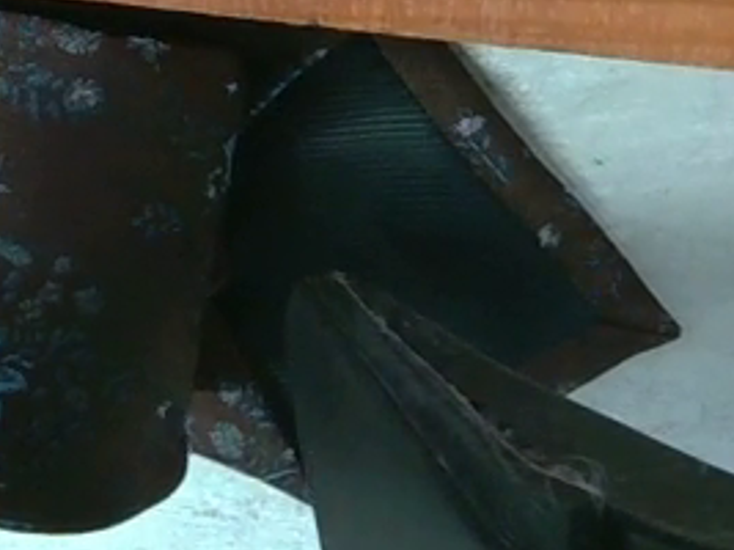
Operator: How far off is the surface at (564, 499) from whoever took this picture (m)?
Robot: About 0.082 meters.
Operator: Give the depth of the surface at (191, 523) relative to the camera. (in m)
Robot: The surface at (191, 523) sits about 0.205 meters away.
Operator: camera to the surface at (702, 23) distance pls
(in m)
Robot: About 0.114 meters from the camera.
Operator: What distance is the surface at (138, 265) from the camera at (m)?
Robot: Roughly 0.143 meters from the viewpoint.
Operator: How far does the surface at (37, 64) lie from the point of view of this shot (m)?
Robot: 0.133 meters or so.
